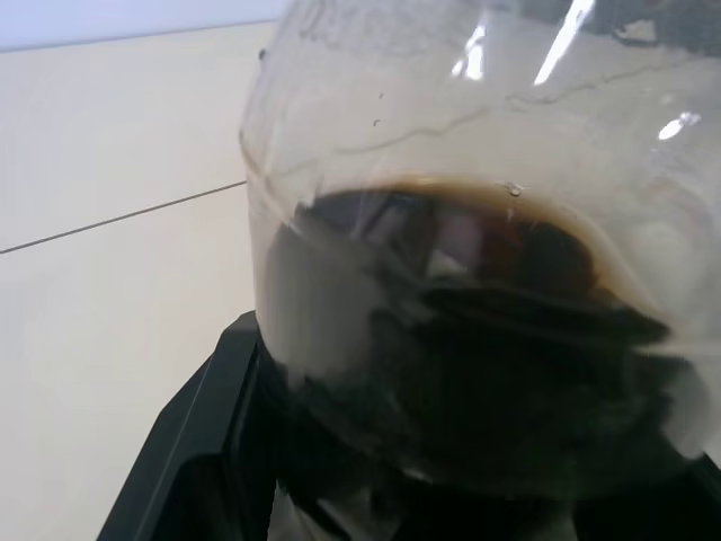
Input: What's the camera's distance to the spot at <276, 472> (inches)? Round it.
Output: That's 3in.
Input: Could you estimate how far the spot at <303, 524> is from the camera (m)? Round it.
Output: Maybe 0.07m.
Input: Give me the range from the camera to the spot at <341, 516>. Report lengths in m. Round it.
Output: It's 0.07m away.
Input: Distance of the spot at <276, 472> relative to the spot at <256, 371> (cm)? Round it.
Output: It comes to 2cm.
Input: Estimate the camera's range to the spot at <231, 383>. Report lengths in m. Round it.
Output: 0.07m, roughly.
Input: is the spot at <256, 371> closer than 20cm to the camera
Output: Yes
